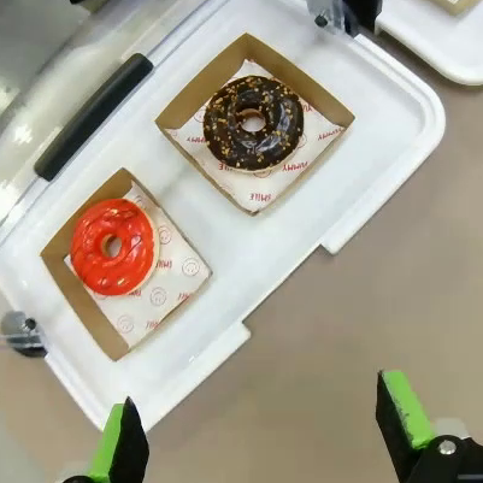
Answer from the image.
Query: If the chocolate donut seen at (261, 96) and the red-glazed donut seen at (110, 275) swapped places, which way would the chocolate donut seen at (261, 96) have to move across the image, right or left?
(a) right (b) left
Result: (b)
Query: Holding which one near the lens would still let the robot see more of the scene, the white tray seen at (399, 127) or the chocolate donut seen at (261, 96)?
(a) the chocolate donut (b) the white tray
Result: (a)
Query: Loading items starting from the right side of the image, is the chocolate donut seen at (261, 96) loaded before or after the red-glazed donut seen at (110, 275)?
(a) before (b) after
Result: (a)
